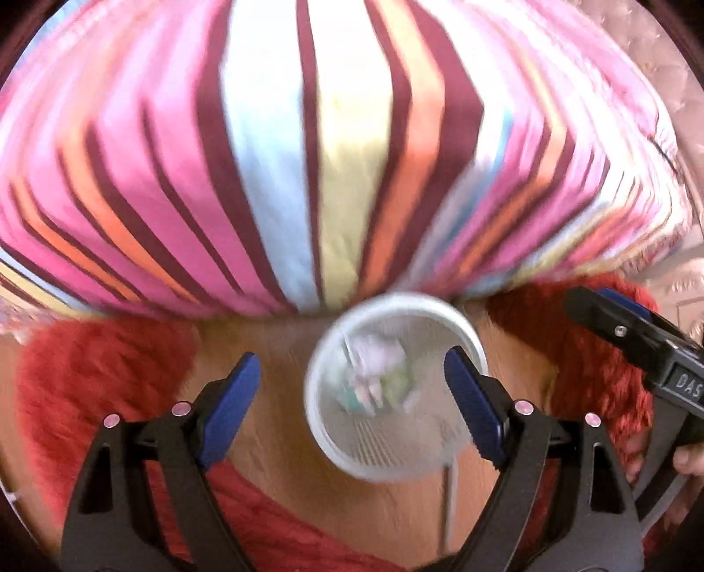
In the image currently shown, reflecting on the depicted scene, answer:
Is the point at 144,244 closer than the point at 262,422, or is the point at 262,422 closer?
the point at 144,244

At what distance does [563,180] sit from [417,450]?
380 mm

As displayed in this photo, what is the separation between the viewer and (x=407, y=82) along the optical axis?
0.095 meters

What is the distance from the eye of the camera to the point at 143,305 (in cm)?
22.5

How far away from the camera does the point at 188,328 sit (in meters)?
0.323

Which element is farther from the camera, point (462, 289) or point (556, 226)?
point (462, 289)

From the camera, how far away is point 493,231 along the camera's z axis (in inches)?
7.94

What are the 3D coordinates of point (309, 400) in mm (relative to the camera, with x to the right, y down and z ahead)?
(-47, 129, 286)

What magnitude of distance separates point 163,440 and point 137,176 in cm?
12.3

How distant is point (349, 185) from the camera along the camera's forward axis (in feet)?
0.457

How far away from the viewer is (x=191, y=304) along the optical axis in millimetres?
253

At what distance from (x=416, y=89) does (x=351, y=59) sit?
0.107 ft

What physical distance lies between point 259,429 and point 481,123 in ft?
1.885

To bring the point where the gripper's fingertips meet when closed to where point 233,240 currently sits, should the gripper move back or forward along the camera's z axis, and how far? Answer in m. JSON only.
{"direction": "forward", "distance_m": 0.035}

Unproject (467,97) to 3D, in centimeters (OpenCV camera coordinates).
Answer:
(5.8, -9.3, 10.1)

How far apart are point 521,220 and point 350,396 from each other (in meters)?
0.442

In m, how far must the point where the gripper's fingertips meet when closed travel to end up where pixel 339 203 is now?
0.085

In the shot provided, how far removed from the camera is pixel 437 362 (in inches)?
17.70

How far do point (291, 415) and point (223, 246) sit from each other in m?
0.426

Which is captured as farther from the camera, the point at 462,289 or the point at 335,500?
the point at 335,500

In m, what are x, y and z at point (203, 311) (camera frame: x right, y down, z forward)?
(-0.173, 0.030, 0.283)

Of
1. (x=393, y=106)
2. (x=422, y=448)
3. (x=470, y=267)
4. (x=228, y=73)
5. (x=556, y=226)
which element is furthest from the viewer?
(x=422, y=448)

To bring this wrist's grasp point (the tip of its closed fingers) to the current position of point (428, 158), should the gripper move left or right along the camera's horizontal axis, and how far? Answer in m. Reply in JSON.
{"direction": "right", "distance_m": 0.040}

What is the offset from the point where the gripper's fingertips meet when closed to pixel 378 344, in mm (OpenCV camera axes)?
(54, 80, 395)

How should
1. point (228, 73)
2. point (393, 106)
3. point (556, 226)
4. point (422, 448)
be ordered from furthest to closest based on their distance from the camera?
point (422, 448) → point (556, 226) → point (393, 106) → point (228, 73)

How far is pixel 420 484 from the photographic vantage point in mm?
485

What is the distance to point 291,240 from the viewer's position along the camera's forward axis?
0.178 m
